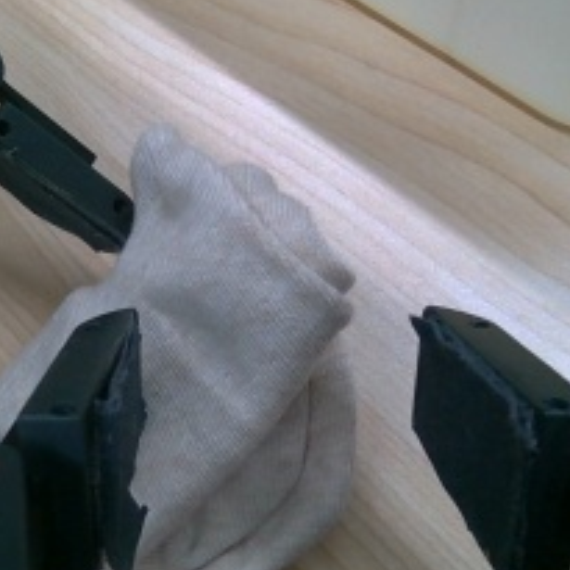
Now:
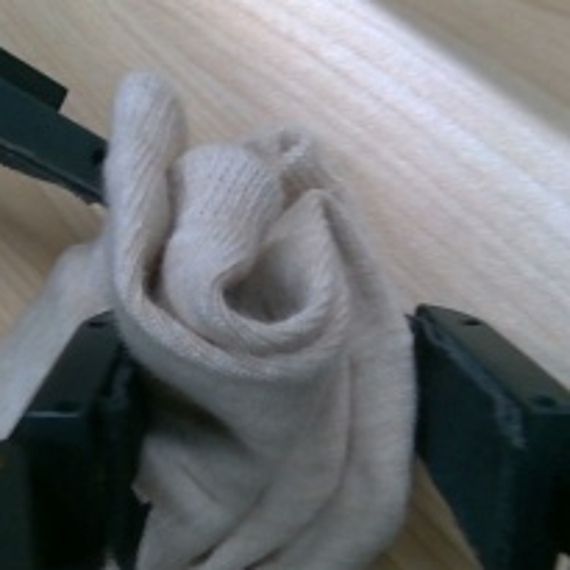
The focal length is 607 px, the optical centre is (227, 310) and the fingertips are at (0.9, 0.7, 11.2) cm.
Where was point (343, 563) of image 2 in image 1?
[301, 540]
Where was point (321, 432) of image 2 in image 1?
[286, 436]
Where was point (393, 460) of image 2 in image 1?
[342, 452]
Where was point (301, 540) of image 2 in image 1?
[266, 526]
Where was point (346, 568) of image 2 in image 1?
[301, 545]
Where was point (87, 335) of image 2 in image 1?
[87, 339]
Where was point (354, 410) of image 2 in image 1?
[311, 417]
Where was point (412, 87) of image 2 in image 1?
[338, 188]
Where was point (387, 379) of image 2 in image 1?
[337, 391]
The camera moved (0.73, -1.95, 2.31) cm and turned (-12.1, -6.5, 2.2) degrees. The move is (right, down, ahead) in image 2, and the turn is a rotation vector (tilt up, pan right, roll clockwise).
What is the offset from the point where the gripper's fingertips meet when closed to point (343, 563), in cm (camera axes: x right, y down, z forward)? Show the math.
Same point in image 1: (301, 540)
Lens distortion: small
With the camera's turn undone = (301, 540) rotated by (12.1, 6.5, -2.2) degrees = (373, 401)
Shift in y = 401 − 563 = -162 px
Pixels from centre = 401 − 310 = 91 px
Depth = (focal length × move down − pixels from centre × move ahead) ÷ shift = (607 × (-1.95) − 91 × 2.31) ÷ (-162) = (-1183.65 − 210.21) ÷ (-162) = -1393.86 ÷ (-162) = 8.6 cm
Right of the camera = (x − centre x) × depth ÷ focal length = (343 − 227) × 8.6 ÷ 607 = 1.6 cm
Down from the camera = (y − centre y) × depth ÷ focal length = (563 − 310) × 8.6 ÷ 607 = 3.6 cm
From the fingertips = (right, down, depth) − fingertips = (1.6, 3.6, 8.6) − (0.9, 0.7, 11.2) = (0.7, 2.9, -2.6) cm
Would closing now pinch that exact spot? no
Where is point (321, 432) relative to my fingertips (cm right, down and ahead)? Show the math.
Same point in image 1: (286, 436)
Lens distortion: small
With the camera's turn undone = (286, 436) rotated by (12.1, 6.5, -2.2) degrees = (357, 303)
Shift in y = 303 − 432 = -129 px
Pixels from centre = 303 − 310 = -7 px
Depth = (focal length × move down − pixels from centre × move ahead) ÷ shift = (607 × (-1.95) − (-7) × 2.31) ÷ (-129) = (-1183.65 − (-16.17)) ÷ (-129) = -1167.48 ÷ (-129) = 9.1 cm
Right of the camera = (x − centre x) × depth ÷ focal length = (321 − 227) × 9.1 ÷ 607 = 1.4 cm
Down from the camera = (y − centre y) × depth ÷ focal length = (432 − 310) × 9.1 ÷ 607 = 1.8 cm
From the fingertips = (right, down, depth) − fingertips = (1.4, 1.8, 9.1) − (0.9, 0.7, 11.2) = (0.5, 1.1, -2.1) cm
Would closing now pinch that exact spot? yes
